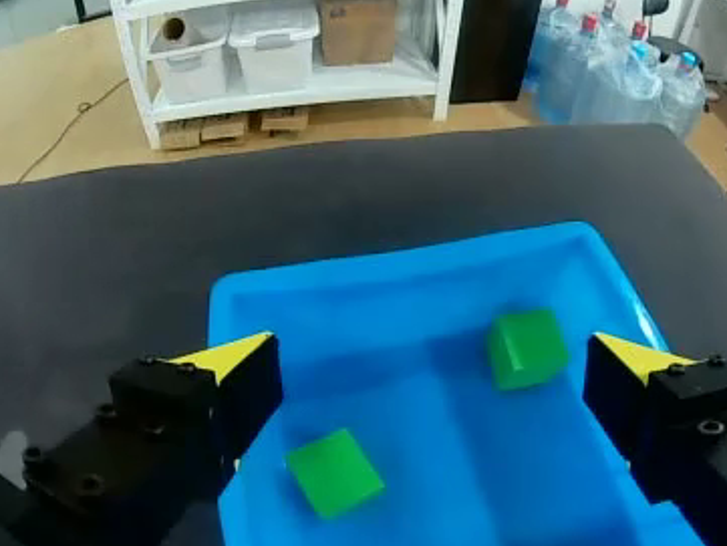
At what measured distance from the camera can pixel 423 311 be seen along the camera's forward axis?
19.3cm

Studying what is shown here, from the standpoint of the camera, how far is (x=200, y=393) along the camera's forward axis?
0.077 m

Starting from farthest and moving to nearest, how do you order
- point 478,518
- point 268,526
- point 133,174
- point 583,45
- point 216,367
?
point 583,45
point 133,174
point 478,518
point 268,526
point 216,367

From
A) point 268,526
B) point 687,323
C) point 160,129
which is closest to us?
point 268,526

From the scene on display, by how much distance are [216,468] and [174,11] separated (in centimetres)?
138.2

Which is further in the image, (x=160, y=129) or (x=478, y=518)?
(x=160, y=129)

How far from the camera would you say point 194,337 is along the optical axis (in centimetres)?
23.2

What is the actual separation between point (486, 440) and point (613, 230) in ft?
0.594

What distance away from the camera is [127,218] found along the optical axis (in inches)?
11.13

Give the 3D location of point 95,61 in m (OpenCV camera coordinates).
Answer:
(-1.656, -1.097, 1.919)

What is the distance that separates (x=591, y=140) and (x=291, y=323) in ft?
1.021

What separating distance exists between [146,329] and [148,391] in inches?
7.24

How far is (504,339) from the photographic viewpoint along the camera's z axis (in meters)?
0.190

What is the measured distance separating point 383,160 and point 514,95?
1506 millimetres

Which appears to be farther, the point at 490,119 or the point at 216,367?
the point at 490,119

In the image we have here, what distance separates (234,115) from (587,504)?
157.7 centimetres

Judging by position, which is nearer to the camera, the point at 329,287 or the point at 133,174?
the point at 329,287

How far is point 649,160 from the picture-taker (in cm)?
31.2

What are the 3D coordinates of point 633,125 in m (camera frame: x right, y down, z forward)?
(0.266, -0.140, 0.343)

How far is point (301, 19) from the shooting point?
1.246 metres

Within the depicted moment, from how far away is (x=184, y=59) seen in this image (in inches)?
46.78

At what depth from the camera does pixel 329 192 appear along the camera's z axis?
0.295m

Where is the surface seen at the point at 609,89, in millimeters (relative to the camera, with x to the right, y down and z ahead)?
(792, -584, 1125)
